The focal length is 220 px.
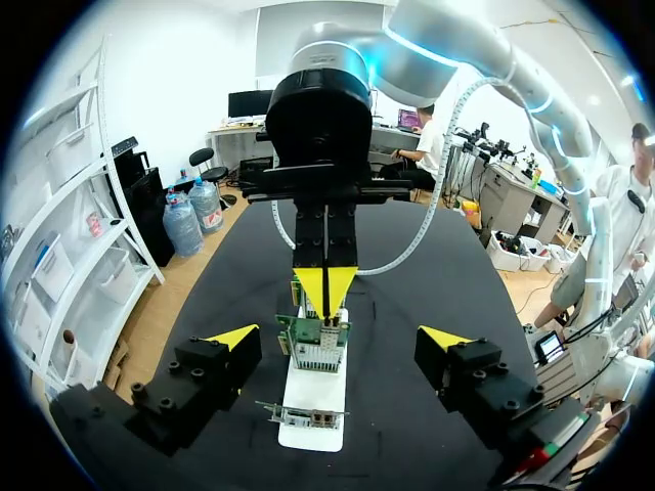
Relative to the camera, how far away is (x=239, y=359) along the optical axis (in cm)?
7.8

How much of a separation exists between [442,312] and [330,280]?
0.994 feet

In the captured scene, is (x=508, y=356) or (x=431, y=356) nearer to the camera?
(x=431, y=356)

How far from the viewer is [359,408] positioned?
228 millimetres

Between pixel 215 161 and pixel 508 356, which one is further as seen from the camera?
pixel 215 161

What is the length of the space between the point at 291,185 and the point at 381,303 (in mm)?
276

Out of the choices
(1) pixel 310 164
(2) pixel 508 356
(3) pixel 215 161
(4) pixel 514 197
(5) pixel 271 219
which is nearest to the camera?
(1) pixel 310 164

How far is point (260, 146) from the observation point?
2.759 m

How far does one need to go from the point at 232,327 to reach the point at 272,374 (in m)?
0.104

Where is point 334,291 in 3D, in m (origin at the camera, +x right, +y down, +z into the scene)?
(-0.002, 0.027, 0.143)

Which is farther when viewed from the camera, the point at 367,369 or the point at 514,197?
the point at 514,197

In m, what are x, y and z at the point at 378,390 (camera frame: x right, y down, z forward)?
(0.056, 0.194, 0.248)

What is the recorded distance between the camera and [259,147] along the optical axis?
2773 mm

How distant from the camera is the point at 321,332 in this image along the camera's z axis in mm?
182

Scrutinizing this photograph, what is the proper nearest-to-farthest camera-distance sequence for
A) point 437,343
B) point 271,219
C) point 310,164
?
point 437,343, point 310,164, point 271,219

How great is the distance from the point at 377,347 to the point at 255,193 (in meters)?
0.270

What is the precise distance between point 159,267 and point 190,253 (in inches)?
12.91

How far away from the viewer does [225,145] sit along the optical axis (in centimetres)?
244.4

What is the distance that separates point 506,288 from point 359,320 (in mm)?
375

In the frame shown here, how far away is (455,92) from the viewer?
198.1 centimetres

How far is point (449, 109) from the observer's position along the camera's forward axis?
2156 mm

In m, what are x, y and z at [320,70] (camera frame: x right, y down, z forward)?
(-0.010, -0.107, 0.094)

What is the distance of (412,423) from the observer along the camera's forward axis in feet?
0.676
